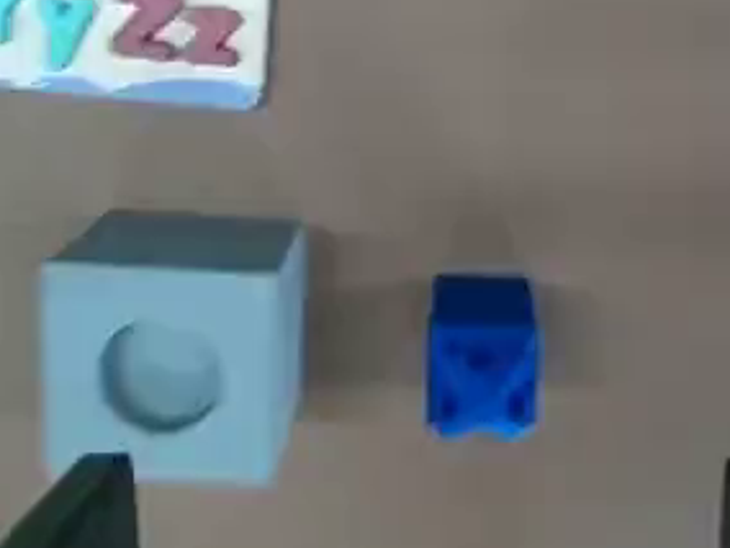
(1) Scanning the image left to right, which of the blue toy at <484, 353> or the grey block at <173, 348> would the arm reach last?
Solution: The blue toy.
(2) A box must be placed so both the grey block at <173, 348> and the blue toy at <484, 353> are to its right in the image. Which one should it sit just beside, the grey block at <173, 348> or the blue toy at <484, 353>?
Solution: The grey block.
